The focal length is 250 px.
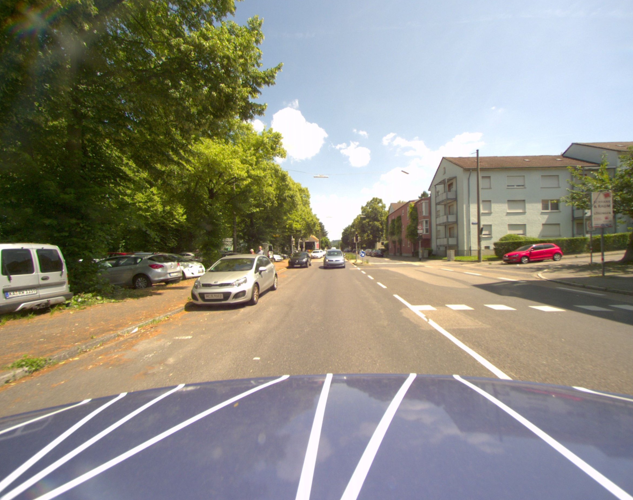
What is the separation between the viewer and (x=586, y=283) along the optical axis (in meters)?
9.47

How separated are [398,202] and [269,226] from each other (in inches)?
1808

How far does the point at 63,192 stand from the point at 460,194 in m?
31.7

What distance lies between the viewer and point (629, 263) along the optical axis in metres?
12.9

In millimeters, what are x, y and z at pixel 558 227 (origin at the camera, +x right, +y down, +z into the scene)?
(27579, -2584, 26430)

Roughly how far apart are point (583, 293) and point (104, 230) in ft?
54.2

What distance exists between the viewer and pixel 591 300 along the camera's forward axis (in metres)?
6.87

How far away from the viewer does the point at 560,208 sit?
1038 inches

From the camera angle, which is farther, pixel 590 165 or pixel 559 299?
pixel 590 165

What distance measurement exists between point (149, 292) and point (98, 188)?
154 inches

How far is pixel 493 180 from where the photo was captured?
1054 inches

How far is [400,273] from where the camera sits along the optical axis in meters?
15.1

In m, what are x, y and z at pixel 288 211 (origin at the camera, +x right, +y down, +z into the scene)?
(-2.99, -4.35, 28.36)

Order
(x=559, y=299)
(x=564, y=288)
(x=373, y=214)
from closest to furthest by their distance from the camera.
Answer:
(x=559, y=299) → (x=564, y=288) → (x=373, y=214)

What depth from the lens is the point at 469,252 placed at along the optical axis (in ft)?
88.3

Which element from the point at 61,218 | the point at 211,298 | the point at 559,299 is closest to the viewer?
the point at 211,298

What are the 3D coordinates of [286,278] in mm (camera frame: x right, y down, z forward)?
(-1706, 1693, 14860)

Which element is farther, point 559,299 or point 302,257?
point 302,257

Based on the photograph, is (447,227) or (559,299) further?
(447,227)

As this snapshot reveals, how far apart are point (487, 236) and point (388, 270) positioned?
17816 mm

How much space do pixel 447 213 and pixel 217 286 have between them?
1135 inches

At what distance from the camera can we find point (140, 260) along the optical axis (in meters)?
10.3

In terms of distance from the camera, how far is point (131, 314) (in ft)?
21.9
